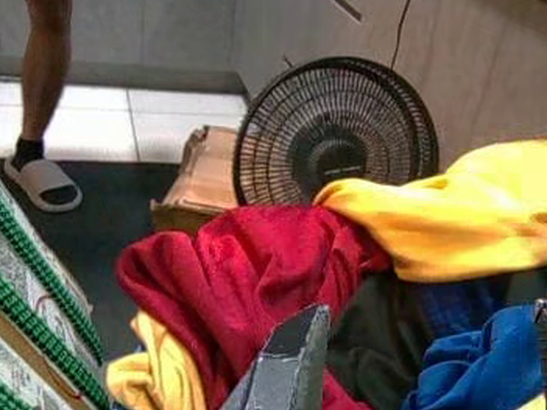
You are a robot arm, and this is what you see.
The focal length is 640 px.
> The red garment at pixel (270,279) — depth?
0.320 m.
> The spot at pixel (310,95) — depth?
0.938 m.
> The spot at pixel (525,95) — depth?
0.783 m.
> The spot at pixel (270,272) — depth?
0.324 m.
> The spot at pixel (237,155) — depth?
0.915 m.
